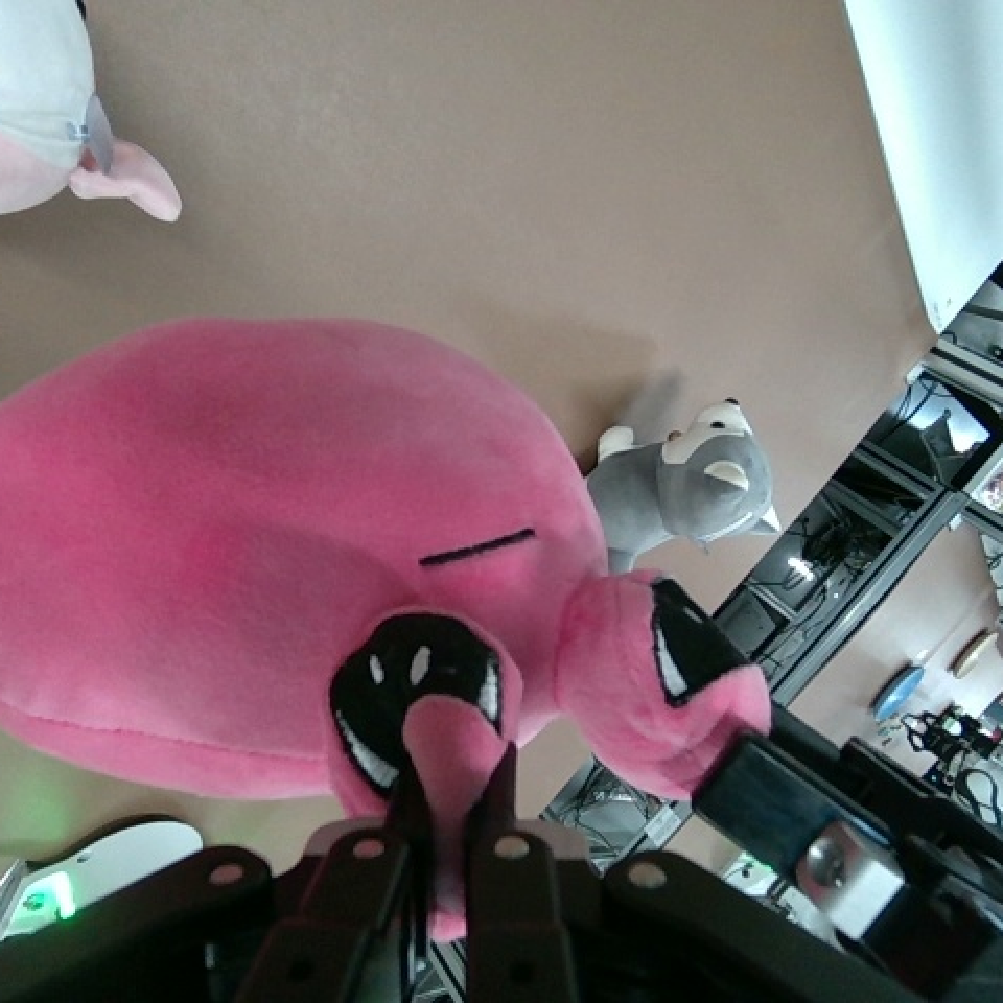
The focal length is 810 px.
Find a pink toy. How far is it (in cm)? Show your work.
Location: (245, 558)
Opposite edges: (132, 778), (550, 425)
Apparent size = sqrt((550 - 132)^2 + (778 - 425)^2) = 547 px
Real size: about 13.2 cm
Distance = focal length * real size / apparent size = 810 * 13.2 / 547 = 19.5 cm
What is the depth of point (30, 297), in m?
0.43
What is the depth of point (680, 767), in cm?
22.2
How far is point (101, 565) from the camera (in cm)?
18.1
